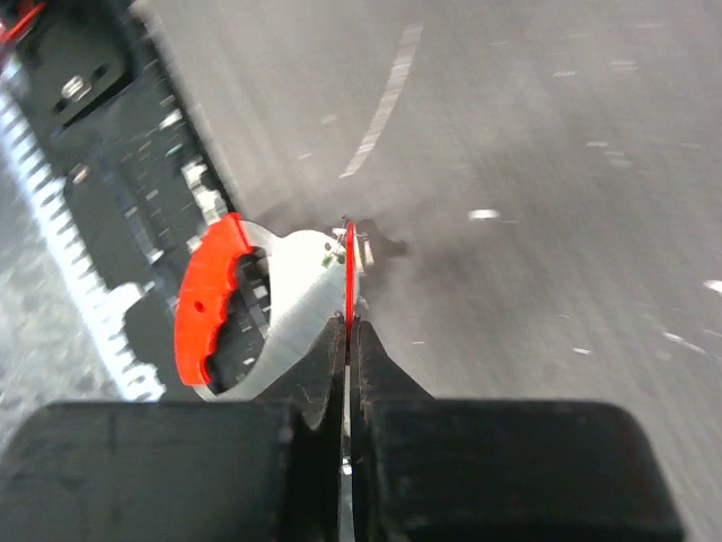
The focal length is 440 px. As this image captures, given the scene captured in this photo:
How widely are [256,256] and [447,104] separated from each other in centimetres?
12.9

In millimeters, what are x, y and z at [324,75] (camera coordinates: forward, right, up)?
(227, -16, 103)

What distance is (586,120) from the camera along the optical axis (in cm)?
19.6

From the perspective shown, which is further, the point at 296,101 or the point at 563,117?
the point at 296,101

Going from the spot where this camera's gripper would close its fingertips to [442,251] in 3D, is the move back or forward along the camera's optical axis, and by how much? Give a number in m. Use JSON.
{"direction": "forward", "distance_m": 0.071}

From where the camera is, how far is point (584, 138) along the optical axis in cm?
19.7

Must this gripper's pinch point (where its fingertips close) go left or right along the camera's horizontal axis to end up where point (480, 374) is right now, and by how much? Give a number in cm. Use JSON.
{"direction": "right", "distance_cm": 6.5}

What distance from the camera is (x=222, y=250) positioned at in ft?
0.699

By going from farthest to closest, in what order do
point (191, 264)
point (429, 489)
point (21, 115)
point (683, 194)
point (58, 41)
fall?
point (21, 115), point (58, 41), point (191, 264), point (683, 194), point (429, 489)

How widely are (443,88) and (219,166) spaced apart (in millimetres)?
129

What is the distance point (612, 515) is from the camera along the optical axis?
2.9 cm

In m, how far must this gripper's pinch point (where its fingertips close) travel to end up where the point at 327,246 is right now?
0.054

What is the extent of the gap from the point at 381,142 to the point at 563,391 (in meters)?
0.151

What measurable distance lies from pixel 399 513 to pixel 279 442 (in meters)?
0.011

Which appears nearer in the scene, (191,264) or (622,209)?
(622,209)

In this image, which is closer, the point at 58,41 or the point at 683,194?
the point at 683,194

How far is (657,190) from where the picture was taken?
0.628ft

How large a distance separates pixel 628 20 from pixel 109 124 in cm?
27.7

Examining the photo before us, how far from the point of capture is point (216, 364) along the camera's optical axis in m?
0.265

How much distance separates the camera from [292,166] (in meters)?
0.238

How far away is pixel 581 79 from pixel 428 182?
0.262 feet

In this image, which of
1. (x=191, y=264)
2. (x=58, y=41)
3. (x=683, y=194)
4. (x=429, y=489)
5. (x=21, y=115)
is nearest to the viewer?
(x=429, y=489)

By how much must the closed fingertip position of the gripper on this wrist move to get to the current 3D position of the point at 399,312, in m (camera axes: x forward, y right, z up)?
(0.081, 0.026, -0.001)

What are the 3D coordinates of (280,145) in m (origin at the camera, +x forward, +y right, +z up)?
(0.239, -0.040, 0.071)

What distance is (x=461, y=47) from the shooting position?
207mm

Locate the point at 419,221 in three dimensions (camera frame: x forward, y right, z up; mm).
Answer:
(222, 32, 27)

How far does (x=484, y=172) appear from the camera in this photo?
21.1cm
